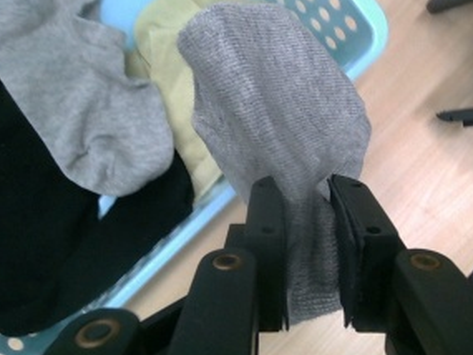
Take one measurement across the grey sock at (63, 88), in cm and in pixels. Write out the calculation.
Real span ≈ 6.9 cm
Edge pixels: (23, 112), (124, 53)
Apparent span = √((124 − 23)² + (112 − 53)²) = 117 px
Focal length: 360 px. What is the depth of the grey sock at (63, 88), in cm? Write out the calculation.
Depth = focal length × real span ÷ apparent span = 360 × 6.9 ÷ 117 = 21.2 cm
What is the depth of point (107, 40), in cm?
21.7
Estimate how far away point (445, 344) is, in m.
0.051
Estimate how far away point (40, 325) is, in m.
0.211
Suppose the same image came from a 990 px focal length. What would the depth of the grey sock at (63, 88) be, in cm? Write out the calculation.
Depth = focal length × real span ÷ apparent span = 990 × 6.9 ÷ 117 = 58.4 cm
